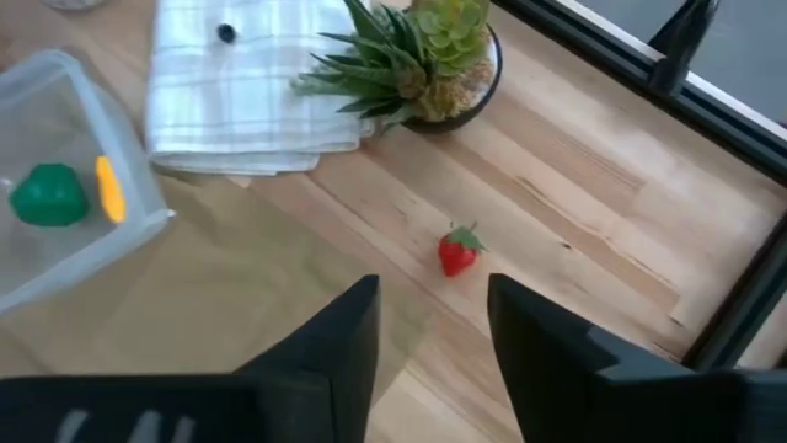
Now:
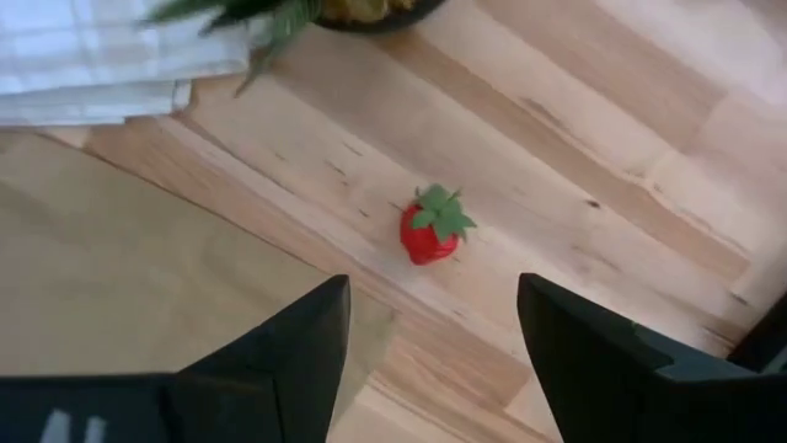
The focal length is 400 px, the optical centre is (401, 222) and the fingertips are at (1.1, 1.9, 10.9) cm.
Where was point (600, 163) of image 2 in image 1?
[569, 219]
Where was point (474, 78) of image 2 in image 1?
[487, 162]
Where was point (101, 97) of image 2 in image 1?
[267, 159]
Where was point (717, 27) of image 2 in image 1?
[634, 145]
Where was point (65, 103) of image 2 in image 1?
[245, 161]
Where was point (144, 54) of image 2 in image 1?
[301, 136]
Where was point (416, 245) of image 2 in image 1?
[447, 261]
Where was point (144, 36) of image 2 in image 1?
[303, 126]
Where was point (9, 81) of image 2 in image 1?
[224, 146]
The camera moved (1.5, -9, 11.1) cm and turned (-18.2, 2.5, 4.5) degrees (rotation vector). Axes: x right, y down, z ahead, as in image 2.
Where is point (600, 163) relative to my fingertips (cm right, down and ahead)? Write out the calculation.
In image 1: (569, 219)
Lens distortion: small
Corrected for the turn = (569, 219) rotated by (18.2, -2.5, -4.5) degrees = (552, 75)
Parallax in y = 75 - 163 = -88 px
Pixels from centre = 75 - 222 = -147 px
Depth = (focal length * move down - pixels from centre * move ahead) / parallax = (400 * (-9) - (-147) * 11.1) / (-88) = (-3600 - (-1631.7)) / (-88) = -1968.3 / (-88) = 22.4 cm
Right of the camera ~ 11.3 cm
Down from the camera ~ -3.4 cm
From the fingertips = (right, down, depth) - fingertips = (11.3, -3.4, 22.4) - (1.1, 1.9, 10.9) = (10.2, -5.3, 11.5) cm
Between the fingers? no
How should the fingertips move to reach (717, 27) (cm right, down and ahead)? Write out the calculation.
In image 1: (634, 145)
Lens distortion: small
Corrected for the turn = (634, 145) rotated by (18.2, -2.5, -4.5) degrees = (627, -17)
Parallax in x = 627 - 717 = -90 px
Pixels from centre = 627 - 401 = 226 px
Depth = (focal length * move right - pixels from centre * move ahead) / parallax = (400 * 1.5 - 226 * 11.1) / (-90) = (600 - 2508.6) / (-90) = -1908.6 / (-90) = 21.2 cm
Right of the camera ~ 17.0 cm
Down from the camera ~ -10.5 cm
From the fingertips = (right, down, depth) - fingertips = (17.0, -10.5, 21.2) - (1.1, 1.9, 10.9) = (15.9, -12.4, 10.3) cm
Between the fingers? no
